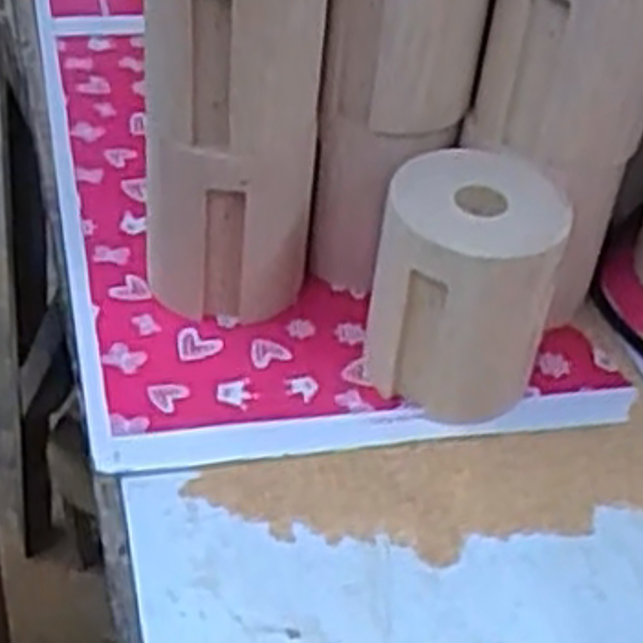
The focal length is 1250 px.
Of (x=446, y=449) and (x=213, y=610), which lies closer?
(x=213, y=610)

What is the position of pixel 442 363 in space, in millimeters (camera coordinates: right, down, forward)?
(53, 18, 558)

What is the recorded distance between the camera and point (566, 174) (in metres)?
0.589

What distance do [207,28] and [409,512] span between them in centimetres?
22.3

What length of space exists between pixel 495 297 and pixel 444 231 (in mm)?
36

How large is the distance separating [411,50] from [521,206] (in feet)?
0.284

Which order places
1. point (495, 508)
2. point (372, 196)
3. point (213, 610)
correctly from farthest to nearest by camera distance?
point (372, 196)
point (495, 508)
point (213, 610)

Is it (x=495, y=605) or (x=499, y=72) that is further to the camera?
(x=499, y=72)

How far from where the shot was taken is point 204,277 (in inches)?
23.78

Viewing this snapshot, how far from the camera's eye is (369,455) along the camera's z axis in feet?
1.833

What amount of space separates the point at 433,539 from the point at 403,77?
20.6 cm

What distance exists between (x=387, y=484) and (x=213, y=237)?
142 millimetres

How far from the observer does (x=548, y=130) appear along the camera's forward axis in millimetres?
580

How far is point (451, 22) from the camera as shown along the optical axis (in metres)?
0.550

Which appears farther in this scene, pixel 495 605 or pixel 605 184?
pixel 605 184

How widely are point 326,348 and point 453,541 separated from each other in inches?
4.99

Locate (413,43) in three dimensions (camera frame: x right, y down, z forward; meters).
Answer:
(0.041, -0.125, 0.556)

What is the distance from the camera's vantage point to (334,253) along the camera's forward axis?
63.1 centimetres

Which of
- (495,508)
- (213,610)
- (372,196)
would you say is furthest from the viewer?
(372,196)

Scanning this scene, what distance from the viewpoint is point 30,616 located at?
1.339 meters

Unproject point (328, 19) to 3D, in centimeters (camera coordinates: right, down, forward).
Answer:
(0.3, -13.5, 55.3)

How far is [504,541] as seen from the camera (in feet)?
1.749

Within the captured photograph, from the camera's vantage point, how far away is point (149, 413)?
0.568 meters
